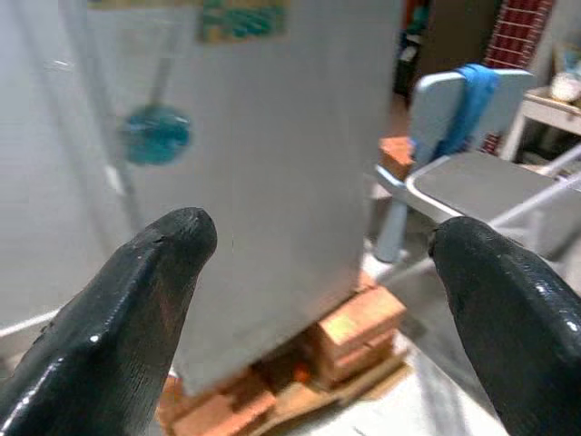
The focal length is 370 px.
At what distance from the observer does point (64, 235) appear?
88.1cm

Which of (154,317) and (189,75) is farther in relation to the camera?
(189,75)

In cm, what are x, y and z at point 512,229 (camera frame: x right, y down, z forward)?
(44.2, 3.0, 71.9)

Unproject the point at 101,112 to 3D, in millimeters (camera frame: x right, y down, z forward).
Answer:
(-174, -94, 337)

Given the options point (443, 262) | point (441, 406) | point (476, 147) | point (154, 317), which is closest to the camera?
point (154, 317)

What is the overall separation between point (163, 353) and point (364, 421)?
89.9 centimetres

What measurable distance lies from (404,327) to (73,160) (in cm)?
94.4

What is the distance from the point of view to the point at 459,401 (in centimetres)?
87.1

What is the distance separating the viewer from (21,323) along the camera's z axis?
3.015 feet

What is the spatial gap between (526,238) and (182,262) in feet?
2.59

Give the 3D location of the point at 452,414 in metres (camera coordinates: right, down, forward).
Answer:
(0.381, 0.467, 0.849)

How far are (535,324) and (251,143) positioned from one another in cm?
41.9

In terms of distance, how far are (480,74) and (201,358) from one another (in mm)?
918

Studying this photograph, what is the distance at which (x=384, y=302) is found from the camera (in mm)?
868

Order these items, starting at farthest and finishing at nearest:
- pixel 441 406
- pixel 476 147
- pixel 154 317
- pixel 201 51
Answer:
pixel 476 147 > pixel 441 406 > pixel 201 51 > pixel 154 317

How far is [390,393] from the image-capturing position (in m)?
0.88

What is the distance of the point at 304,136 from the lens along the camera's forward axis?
0.51 m

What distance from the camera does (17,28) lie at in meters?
0.66

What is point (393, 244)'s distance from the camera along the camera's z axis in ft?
3.92

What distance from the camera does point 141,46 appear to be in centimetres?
32.8

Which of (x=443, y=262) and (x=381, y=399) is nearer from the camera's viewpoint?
(x=443, y=262)

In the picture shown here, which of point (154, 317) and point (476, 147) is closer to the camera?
point (154, 317)

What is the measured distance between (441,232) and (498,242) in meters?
0.02
